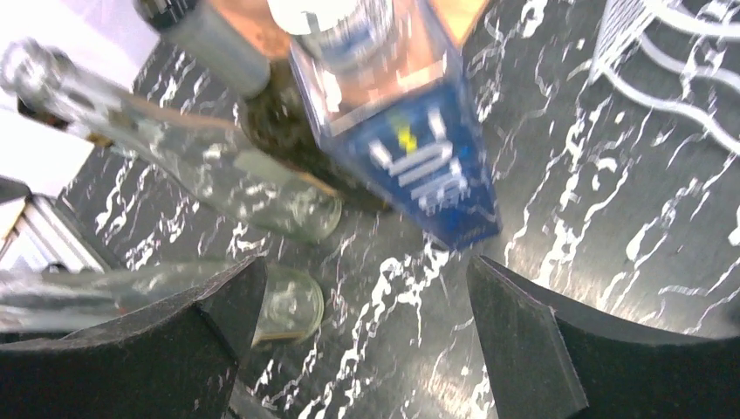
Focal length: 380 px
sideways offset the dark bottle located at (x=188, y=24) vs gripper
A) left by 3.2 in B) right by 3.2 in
A) left by 3.2 in
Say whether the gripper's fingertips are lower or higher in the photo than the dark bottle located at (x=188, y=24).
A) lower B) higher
A) lower
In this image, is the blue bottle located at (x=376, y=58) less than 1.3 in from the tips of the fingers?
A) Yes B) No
B) No
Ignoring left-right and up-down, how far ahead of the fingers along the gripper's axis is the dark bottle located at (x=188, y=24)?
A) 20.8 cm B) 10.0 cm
B) 10.0 cm
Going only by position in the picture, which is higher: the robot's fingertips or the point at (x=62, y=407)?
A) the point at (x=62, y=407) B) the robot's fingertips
B) the robot's fingertips
